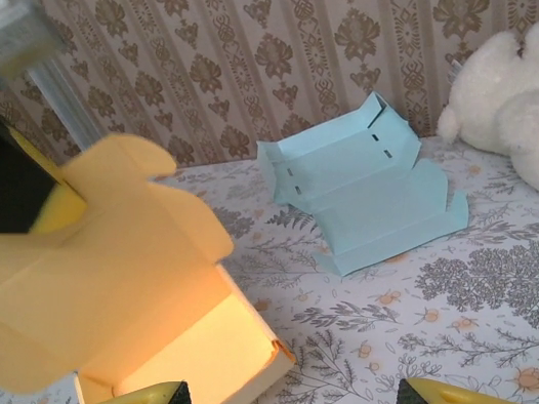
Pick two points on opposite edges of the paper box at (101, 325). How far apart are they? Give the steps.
True span ~ 19.6 cm
Opposite edges: (7, 390), (230, 238)
Apparent span = sqrt((230 - 7)**2 + (390 - 238)**2) = 270 px
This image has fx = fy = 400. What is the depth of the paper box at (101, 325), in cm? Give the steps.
Distance from the camera = focal length * true span / apparent span = 400 * 19.6 / 270 = 29.0 cm
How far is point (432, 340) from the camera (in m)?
0.345
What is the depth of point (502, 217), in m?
0.431
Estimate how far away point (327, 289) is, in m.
0.433
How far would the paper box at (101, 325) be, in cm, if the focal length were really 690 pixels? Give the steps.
Distance from the camera = focal length * true span / apparent span = 690 * 19.6 / 270 = 50.1 cm
